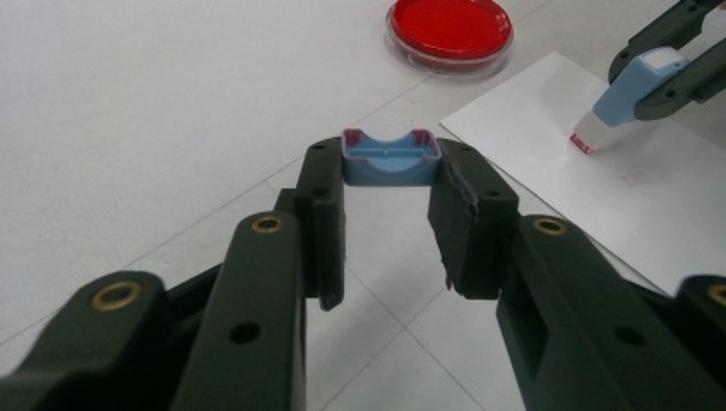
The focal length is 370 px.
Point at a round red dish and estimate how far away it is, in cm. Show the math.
Pixel: (452, 29)
Edges: (392, 29), (511, 29)
Apparent span = 511 − 392 = 119 px
Real span ≈ 7.4 cm
Depth = focal length × real span ÷ apparent span = 370 × 7.4 ÷ 119 = 23.0 cm
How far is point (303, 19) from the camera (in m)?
0.248
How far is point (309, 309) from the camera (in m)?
0.140
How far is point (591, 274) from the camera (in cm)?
6.4
